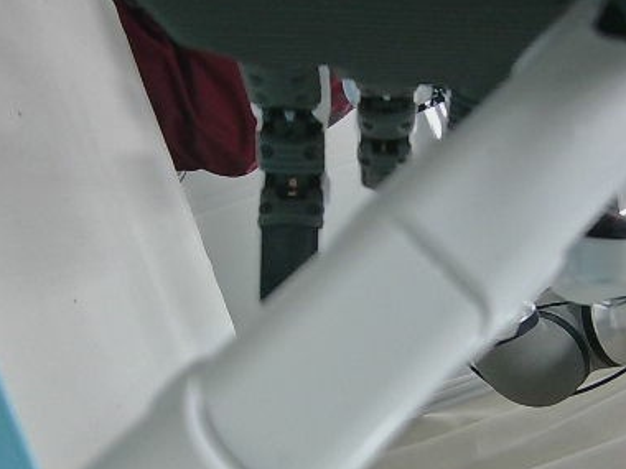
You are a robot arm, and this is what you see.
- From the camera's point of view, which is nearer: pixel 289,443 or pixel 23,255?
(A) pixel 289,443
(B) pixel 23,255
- (A)
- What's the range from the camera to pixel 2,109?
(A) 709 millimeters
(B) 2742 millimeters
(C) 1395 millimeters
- (A)
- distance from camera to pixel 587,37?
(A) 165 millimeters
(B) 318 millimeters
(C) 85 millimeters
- (C)
